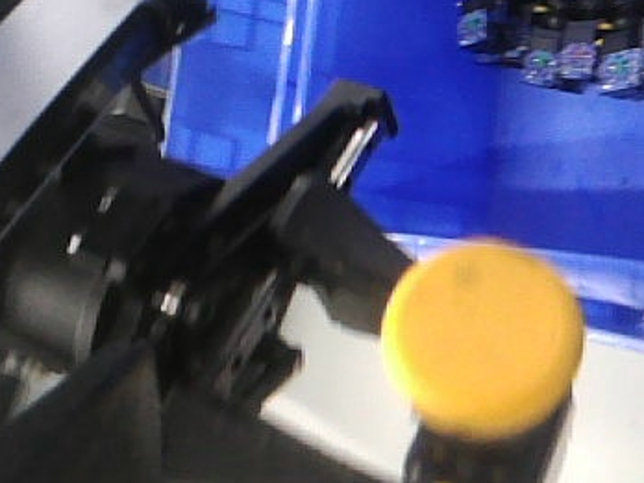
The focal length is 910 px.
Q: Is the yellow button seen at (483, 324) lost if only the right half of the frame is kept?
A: No.
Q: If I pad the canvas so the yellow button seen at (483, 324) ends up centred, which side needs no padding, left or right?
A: Left.
